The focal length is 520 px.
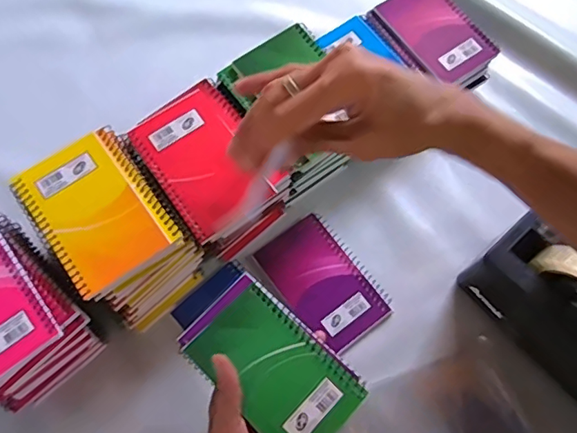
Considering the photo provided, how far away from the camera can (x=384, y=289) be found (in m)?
0.53

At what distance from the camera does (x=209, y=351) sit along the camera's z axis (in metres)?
0.41

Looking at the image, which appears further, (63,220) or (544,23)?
(544,23)

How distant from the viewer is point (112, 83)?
61.2cm

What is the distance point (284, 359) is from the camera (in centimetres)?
41.5

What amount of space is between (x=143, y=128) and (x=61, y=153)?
0.07 metres

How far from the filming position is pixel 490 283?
1.566 feet

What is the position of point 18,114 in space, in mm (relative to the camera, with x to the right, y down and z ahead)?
(-312, -118, 595)

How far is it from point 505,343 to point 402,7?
0.39m

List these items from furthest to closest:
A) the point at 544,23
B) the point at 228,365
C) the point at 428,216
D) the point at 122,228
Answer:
the point at 544,23 → the point at 428,216 → the point at 122,228 → the point at 228,365

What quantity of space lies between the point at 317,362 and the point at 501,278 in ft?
0.60

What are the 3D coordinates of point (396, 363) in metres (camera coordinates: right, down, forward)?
(0.107, 0.146, 0.511)

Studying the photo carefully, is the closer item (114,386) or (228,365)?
(228,365)

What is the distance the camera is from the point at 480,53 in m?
0.58

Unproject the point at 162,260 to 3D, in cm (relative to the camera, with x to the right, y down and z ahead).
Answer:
(-11.0, 3.9, 44.9)

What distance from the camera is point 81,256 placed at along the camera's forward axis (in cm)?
42.4

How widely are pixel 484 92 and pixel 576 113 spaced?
11.1 cm

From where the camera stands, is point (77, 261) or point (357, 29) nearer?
point (77, 261)

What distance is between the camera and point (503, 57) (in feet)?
2.09

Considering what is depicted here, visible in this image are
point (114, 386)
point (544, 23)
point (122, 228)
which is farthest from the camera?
point (544, 23)

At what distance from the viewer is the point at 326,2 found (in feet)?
2.13

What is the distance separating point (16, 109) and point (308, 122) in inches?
17.98

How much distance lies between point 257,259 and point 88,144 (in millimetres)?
198
